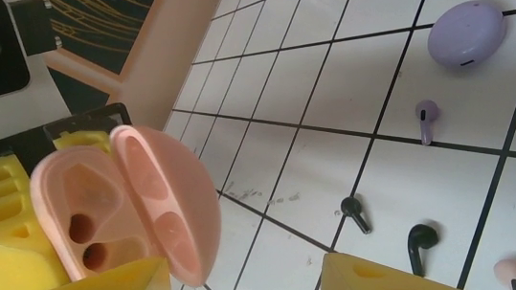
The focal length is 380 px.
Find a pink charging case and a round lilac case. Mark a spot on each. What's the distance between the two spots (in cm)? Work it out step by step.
Pink charging case: pixel (143, 202), depth ~ 10.6 cm
Round lilac case: pixel (468, 33), depth ~ 25.3 cm
Gap across the image ~ 20.3 cm
Depth gap = 25.3 - 10.6 = 14.7 cm
Straight-line distance = sqrt(gap across the image**2 + depth gap**2) = sqrt(20.3**2 + 14.7**2) = 25.1 cm
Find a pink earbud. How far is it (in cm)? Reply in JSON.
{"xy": [512, 272], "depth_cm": 19.2}
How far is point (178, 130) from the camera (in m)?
0.682
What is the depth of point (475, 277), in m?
0.212
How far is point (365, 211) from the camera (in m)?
0.290
